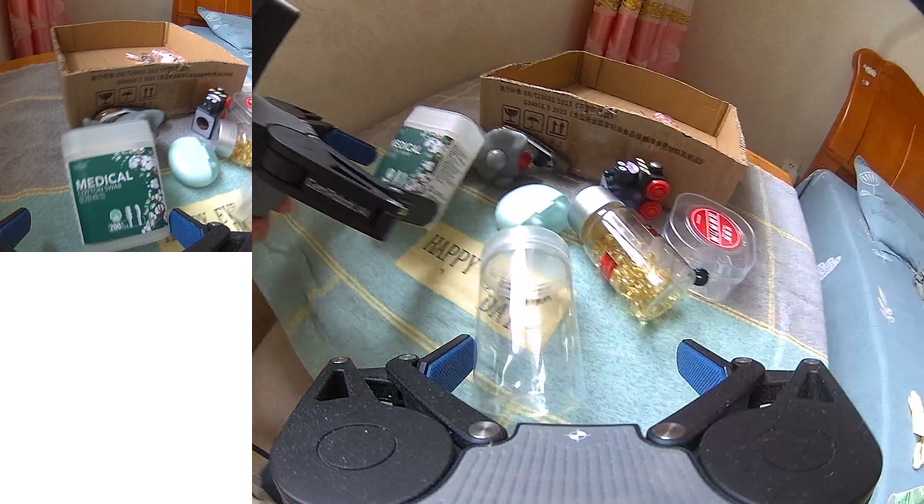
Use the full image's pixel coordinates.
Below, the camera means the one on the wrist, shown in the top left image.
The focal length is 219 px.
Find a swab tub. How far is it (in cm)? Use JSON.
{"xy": [117, 184], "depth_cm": 13.5}
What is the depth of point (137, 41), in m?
0.41
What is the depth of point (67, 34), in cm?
36.8
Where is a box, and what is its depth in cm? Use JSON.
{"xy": [149, 79], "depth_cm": 21.3}
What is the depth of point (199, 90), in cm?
24.0
